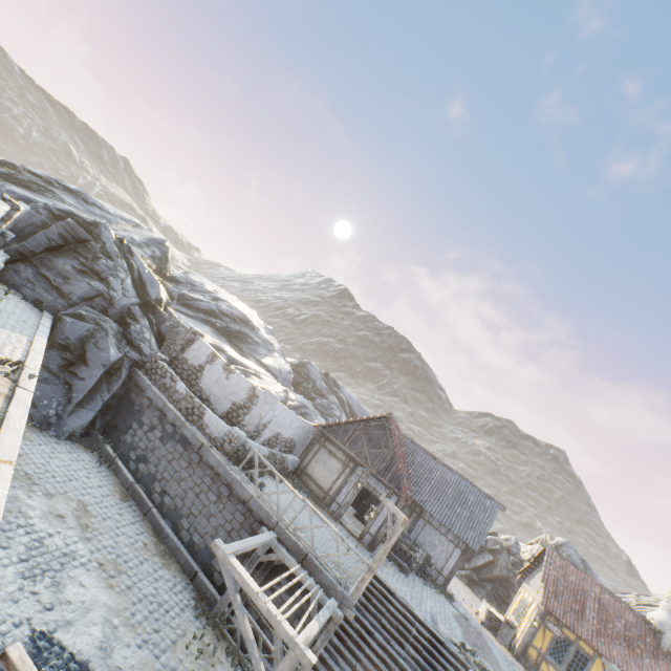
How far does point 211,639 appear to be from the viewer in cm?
1018

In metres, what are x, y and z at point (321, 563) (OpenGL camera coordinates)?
(-0.48, -7.74, -11.38)

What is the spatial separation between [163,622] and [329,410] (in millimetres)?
26532

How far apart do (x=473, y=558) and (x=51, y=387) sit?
30.9 metres

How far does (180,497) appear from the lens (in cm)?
1329

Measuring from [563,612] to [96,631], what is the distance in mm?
21652

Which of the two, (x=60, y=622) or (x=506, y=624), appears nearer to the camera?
(x=60, y=622)

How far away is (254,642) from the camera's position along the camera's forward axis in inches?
316

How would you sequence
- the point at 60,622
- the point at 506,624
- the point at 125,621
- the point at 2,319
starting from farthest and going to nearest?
the point at 506,624 > the point at 2,319 > the point at 125,621 > the point at 60,622

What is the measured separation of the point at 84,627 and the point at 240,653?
470cm

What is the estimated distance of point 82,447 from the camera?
46.5 ft

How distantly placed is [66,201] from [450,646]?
30.8 metres

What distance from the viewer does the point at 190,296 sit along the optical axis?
27266 millimetres

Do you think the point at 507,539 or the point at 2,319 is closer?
the point at 2,319

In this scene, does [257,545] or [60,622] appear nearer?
[60,622]

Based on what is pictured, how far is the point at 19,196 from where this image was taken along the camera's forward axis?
56.5 ft

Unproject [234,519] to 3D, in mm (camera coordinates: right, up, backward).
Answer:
(-3798, -6907, -12594)

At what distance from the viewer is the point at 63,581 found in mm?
8656

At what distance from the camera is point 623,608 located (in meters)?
18.7

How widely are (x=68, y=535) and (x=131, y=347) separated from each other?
882 cm

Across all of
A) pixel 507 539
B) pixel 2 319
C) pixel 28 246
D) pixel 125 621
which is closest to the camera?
pixel 125 621

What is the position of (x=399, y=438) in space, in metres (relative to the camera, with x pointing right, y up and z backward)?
(3.87, -6.20, -20.16)

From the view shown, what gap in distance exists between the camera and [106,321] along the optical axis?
1535cm
